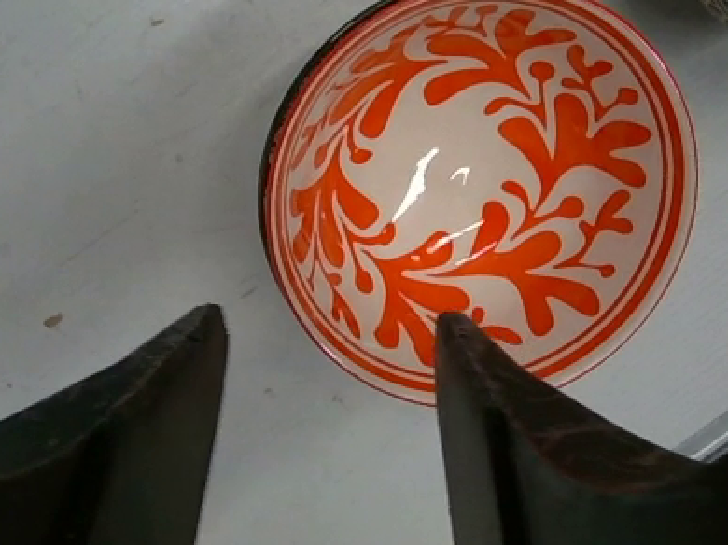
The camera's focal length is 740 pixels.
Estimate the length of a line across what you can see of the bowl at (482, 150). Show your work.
Physical size ≈ 11.5 cm
Edge pixels: (261, 216), (695, 155)
Size in the image = √((695 - 261)² + (216 - 155)²) = 438 px
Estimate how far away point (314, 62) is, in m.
0.179
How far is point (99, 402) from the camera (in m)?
0.094
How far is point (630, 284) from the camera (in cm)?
20.9
